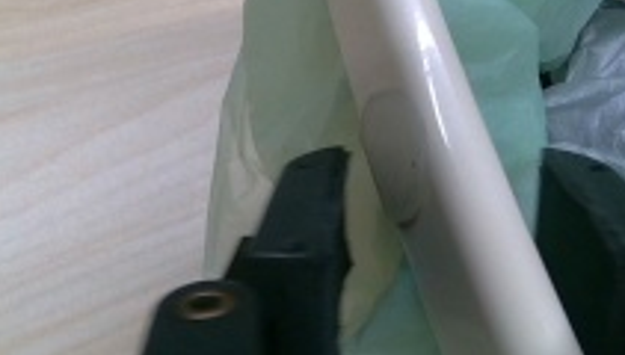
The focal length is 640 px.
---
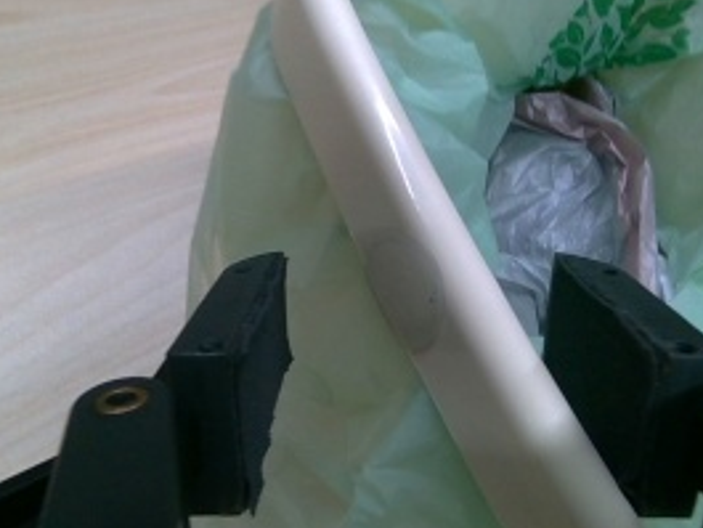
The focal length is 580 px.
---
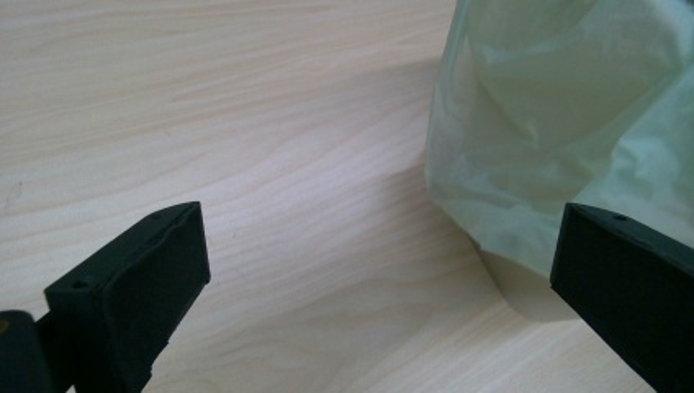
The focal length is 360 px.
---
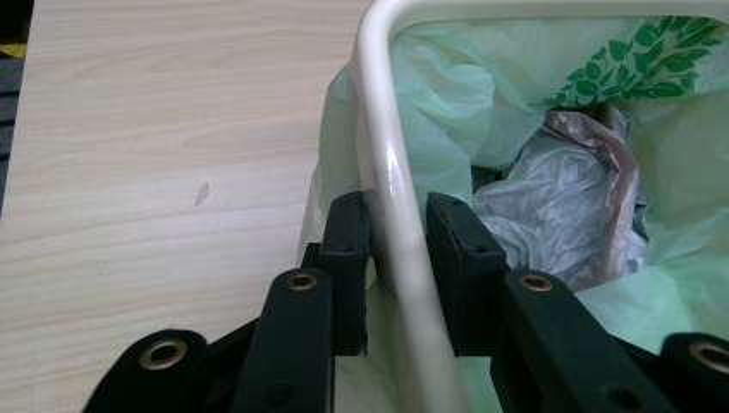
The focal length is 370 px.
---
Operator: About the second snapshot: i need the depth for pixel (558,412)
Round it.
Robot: 0.07 m
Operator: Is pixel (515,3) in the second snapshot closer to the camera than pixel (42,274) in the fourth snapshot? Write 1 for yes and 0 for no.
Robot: 1
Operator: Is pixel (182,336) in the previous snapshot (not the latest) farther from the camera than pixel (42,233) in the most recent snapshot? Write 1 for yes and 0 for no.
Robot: 0
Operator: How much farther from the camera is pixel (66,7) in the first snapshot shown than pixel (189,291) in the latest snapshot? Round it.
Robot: 0.03 m
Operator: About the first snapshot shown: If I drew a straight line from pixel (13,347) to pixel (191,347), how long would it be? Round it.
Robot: 0.16 m
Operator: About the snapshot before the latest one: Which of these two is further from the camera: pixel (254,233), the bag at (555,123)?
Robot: pixel (254,233)
